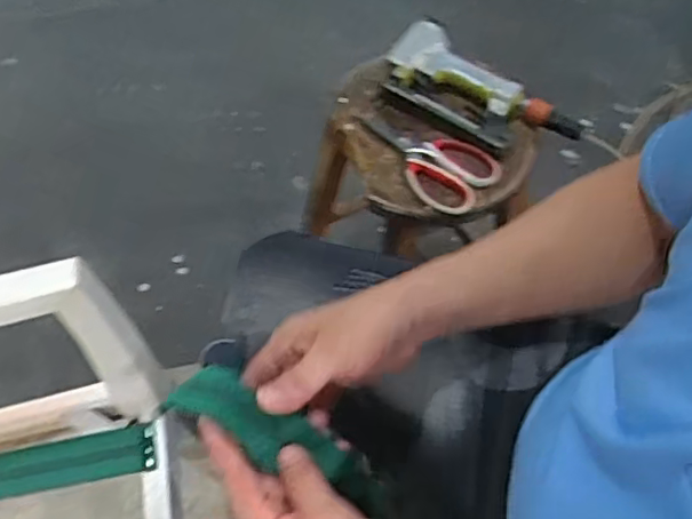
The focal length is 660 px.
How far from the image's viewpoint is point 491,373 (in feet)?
1.757

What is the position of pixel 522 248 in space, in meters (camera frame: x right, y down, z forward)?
(0.130, -0.008, 0.486)

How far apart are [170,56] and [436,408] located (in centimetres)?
124.3

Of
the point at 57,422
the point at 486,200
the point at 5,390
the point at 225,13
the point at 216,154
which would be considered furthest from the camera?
the point at 225,13

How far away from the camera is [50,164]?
1.250 meters

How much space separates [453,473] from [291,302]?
0.677ft

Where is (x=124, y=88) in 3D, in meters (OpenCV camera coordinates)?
(-0.480, -0.370, 1.433)

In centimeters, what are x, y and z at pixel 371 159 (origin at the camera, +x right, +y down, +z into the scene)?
(3.0, -12.0, 79.3)

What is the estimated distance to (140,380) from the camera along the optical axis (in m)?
0.616

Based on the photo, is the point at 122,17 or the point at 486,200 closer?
the point at 486,200

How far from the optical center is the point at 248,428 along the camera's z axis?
45.5 centimetres

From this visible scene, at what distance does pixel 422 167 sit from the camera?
77.4 cm

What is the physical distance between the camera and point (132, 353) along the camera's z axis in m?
0.597

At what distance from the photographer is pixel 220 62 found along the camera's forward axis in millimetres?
1523

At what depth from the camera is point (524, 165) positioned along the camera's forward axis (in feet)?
2.556

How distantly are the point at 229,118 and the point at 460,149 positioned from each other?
70.6cm

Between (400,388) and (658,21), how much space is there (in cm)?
133.2

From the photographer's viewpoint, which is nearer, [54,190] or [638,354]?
[638,354]

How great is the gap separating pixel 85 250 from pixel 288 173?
431 mm

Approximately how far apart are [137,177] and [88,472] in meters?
0.748

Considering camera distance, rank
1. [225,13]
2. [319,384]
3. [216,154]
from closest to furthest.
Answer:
1. [319,384]
2. [216,154]
3. [225,13]

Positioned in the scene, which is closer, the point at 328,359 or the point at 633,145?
the point at 328,359

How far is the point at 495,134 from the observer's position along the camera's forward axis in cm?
77.0
